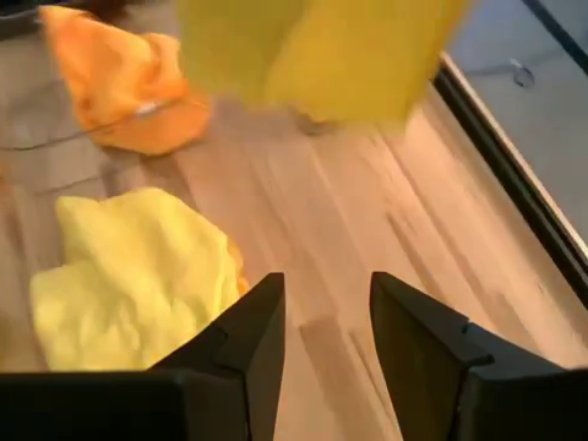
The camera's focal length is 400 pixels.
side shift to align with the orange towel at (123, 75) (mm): 182 left
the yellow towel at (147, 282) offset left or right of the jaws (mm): 139 left
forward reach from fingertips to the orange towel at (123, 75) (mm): 318
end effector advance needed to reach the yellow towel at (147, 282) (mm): 205
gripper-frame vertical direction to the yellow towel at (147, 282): down
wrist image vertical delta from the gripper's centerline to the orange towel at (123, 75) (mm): 54 up
